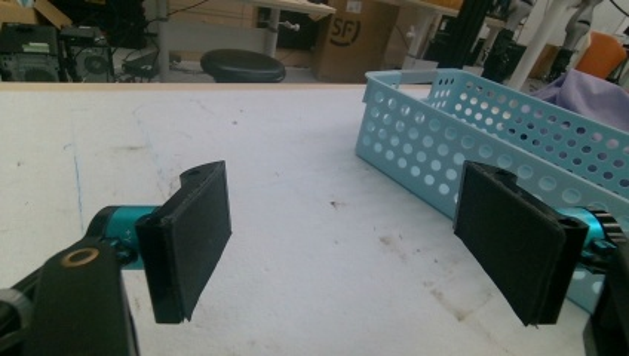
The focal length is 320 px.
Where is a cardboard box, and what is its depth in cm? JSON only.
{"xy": [355, 31], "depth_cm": 247.3}
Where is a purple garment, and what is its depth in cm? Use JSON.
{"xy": [579, 92], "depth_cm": 43.6}
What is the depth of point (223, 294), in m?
0.178
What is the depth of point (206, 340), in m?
0.156
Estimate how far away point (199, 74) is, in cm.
215.6
